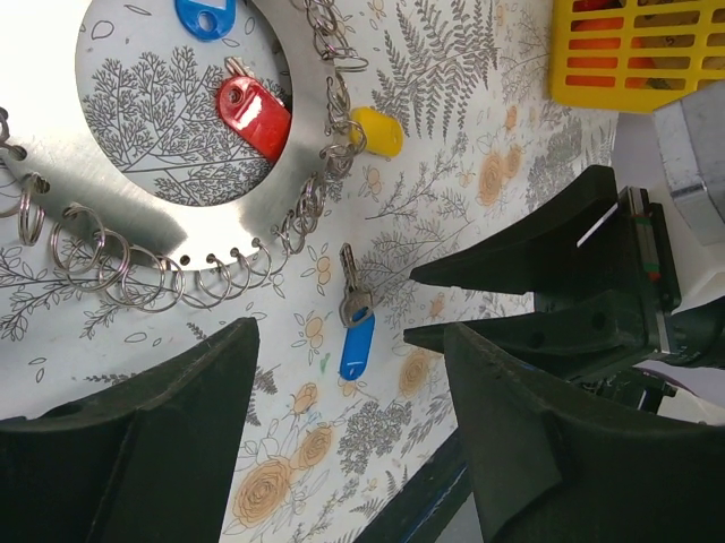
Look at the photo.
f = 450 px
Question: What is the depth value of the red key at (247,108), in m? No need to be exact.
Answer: Roughly 0.19 m

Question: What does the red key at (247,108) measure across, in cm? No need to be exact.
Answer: Roughly 2 cm

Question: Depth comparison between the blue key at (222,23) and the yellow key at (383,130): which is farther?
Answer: The yellow key

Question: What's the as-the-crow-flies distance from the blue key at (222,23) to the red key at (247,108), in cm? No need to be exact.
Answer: Roughly 3 cm

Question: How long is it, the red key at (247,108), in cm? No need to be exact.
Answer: Roughly 4 cm

